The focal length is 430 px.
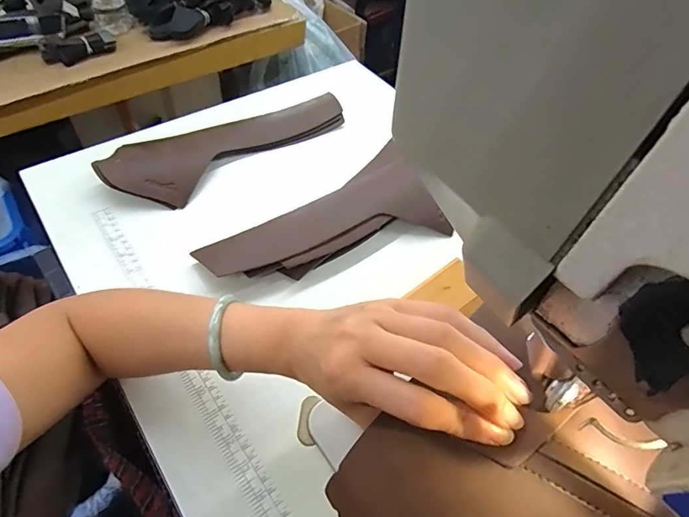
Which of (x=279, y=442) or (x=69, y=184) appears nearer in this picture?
(x=279, y=442)

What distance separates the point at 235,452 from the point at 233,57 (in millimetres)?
630

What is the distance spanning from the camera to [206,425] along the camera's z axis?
365 millimetres

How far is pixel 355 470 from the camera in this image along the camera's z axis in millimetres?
207

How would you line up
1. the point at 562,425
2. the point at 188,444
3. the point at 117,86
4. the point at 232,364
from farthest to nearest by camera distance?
1. the point at 117,86
2. the point at 188,444
3. the point at 232,364
4. the point at 562,425

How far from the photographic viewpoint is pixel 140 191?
484 millimetres

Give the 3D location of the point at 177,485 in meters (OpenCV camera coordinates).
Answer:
(-0.132, 0.177, 0.335)

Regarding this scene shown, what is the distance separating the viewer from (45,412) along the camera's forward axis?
0.286 meters

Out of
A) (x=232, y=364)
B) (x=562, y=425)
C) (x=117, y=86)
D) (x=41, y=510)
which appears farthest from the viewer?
(x=117, y=86)

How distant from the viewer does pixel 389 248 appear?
1.654 feet

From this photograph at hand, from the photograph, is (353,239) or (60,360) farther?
(353,239)

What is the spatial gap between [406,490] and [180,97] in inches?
32.31

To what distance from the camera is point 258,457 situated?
35.7 centimetres

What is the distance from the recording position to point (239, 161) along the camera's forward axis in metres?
0.547

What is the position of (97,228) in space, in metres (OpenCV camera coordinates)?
(-0.280, -0.034, 0.472)

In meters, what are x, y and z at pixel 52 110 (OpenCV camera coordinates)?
(-0.420, -0.213, 0.594)

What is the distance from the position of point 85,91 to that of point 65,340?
0.452 metres

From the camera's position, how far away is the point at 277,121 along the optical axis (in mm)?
603

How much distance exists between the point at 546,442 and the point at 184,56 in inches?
27.31

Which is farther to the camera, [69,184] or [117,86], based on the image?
[117,86]

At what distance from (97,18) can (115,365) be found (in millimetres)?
596

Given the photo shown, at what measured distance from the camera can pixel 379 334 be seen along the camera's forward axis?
21.0 cm

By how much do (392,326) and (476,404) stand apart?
49 mm
